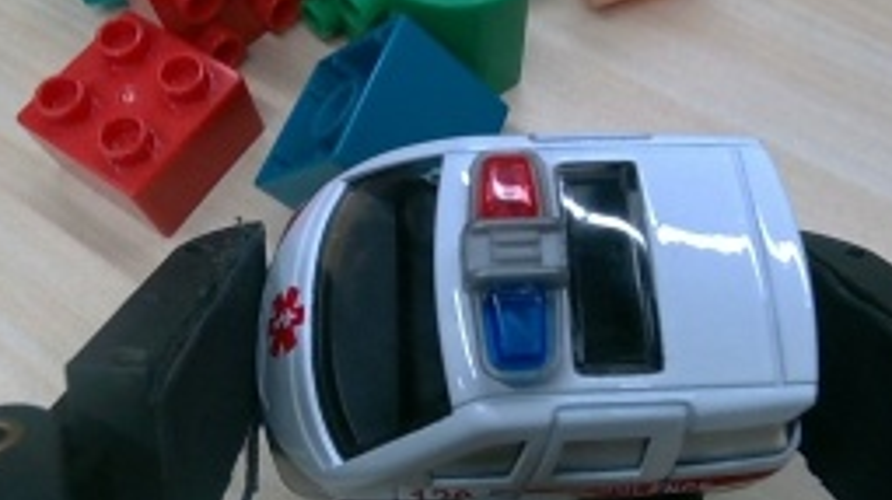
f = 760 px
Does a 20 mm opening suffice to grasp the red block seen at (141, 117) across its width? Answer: No
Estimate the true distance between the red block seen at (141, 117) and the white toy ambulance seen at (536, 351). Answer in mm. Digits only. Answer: 104
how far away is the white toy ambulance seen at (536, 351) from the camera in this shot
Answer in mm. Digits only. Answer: 68
